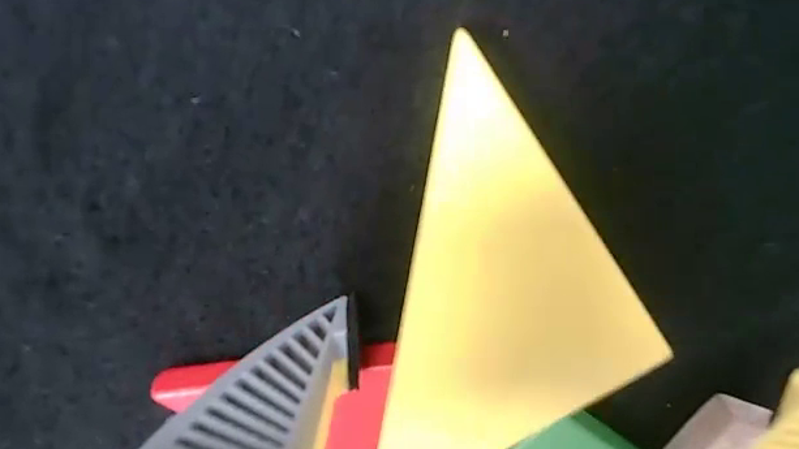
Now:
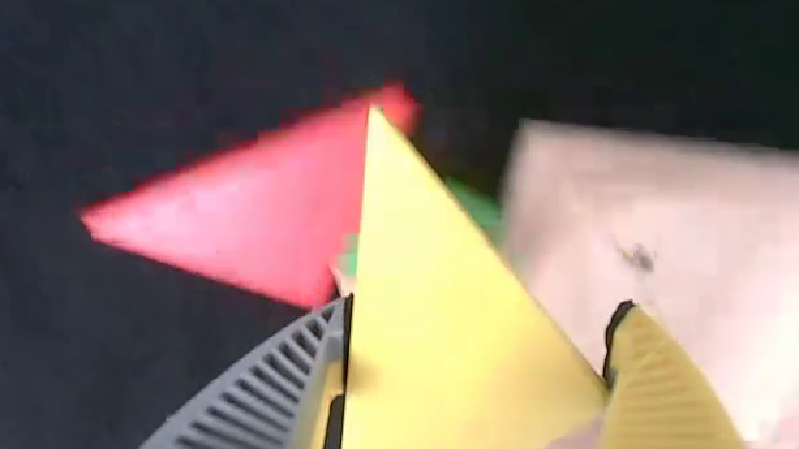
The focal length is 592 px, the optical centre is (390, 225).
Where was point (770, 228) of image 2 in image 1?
out of view
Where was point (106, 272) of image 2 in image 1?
[136, 437]
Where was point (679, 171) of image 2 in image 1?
out of view
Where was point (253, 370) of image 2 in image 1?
on the gripper
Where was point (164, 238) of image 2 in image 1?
hidden
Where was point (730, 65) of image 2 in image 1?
out of view
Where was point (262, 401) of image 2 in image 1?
on the gripper
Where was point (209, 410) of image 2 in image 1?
on the gripper
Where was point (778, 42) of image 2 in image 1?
out of view
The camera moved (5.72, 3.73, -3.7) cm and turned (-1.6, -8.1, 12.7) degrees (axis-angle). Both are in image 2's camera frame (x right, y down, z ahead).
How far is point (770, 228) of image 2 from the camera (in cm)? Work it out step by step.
Match in image 1: out of view, so can't triangulate
Depth by eye: about 15.6 cm
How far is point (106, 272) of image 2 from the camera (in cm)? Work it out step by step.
Match in image 1: (136, 437)
Lens distortion: small
Corrected for the turn = (136, 437) rotated by (1.6, 8.1, -12.7) degrees = (279, 449)
Disparity in y = 449 - 272 = 177 px
Pixels from centre = 449 - 225 = 224 px
Depth = (focal length * move down - pixels from centre * move ahead) / disparity = (592 * 3.73 - 224 * (-3.7)) / 177 = (2208.16 - (-828.8)) / 177 = 3036.96 / 177 = 17.2 cm
